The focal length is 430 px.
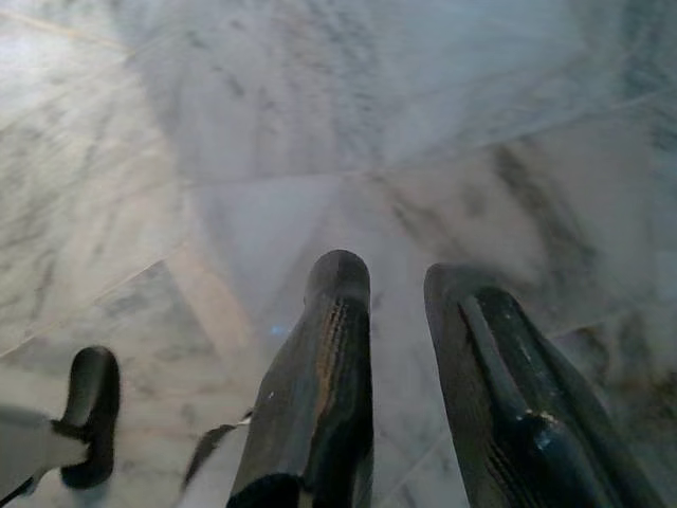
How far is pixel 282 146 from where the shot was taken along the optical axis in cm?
64.8

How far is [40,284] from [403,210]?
55.2 centimetres

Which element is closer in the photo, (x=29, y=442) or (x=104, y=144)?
(x=29, y=442)

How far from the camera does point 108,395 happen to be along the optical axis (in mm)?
611

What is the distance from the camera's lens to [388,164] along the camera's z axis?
644 mm

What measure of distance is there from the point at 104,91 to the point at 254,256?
353 mm

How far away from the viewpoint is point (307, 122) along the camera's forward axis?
651 mm

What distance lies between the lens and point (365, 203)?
637 mm

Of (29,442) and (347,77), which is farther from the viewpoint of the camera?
(347,77)

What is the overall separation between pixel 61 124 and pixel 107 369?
0.382 meters

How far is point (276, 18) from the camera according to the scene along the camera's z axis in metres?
0.673

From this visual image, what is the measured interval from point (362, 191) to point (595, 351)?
1.387ft

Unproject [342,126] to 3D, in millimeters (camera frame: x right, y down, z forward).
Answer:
(5, -186, 650)

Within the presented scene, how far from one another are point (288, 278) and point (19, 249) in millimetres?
408

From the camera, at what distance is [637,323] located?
0.648 metres

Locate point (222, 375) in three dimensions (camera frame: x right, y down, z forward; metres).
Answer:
(-0.169, 0.183, 0.623)

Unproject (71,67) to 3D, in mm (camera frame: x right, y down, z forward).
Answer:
(-421, -286, 670)

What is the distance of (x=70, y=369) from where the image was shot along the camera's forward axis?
2.046 ft

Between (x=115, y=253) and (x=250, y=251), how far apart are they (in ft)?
0.663

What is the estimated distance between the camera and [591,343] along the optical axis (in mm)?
638
